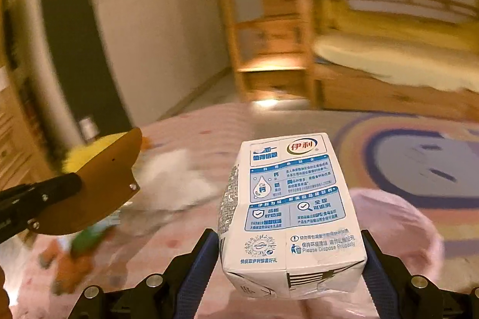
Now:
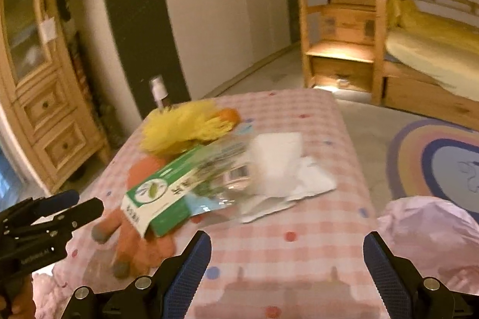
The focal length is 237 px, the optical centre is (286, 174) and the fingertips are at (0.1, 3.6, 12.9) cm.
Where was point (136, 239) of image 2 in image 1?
[66, 262]
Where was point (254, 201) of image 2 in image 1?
[146, 216]
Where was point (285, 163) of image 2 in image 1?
[170, 178]
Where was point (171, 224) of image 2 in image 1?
[88, 246]
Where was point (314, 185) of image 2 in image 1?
[197, 195]
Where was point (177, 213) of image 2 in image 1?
[90, 235]
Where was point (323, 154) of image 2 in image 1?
[214, 164]
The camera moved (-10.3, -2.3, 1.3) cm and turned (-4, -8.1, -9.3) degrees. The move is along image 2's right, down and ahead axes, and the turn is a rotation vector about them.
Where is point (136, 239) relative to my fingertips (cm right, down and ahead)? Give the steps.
In image 1: (66, 262)
Lens distortion: too large to triangulate
Depth ≈ 23.3 cm
Right of the camera ≈ -17.8 cm
Down from the camera ≈ 7.8 cm
From the fingertips = (right, down, depth) - fingertips = (-17.8, 7.8, 23.3) - (0.1, 3.6, 12.9) = (-17.9, 4.2, 10.4) cm
Would the fingertips close on that exact spot? no
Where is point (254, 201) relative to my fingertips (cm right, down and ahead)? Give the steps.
In image 1: (146, 216)
Lens distortion: too large to triangulate
Depth ≈ 24.8 cm
Right of the camera = (x - centre x) · depth / focal length = (254 - 286) · 24.8 / 237 = -3.3 cm
Down from the camera = (y - centre y) · depth / focal length = (201 - 174) · 24.8 / 237 = 2.8 cm
From the fingertips = (right, down, depth) - fingertips = (-3.3, 2.8, 24.8) - (0.1, 3.6, 12.9) = (-3.4, -0.8, 11.9) cm
Would the fingertips close on that exact spot? no
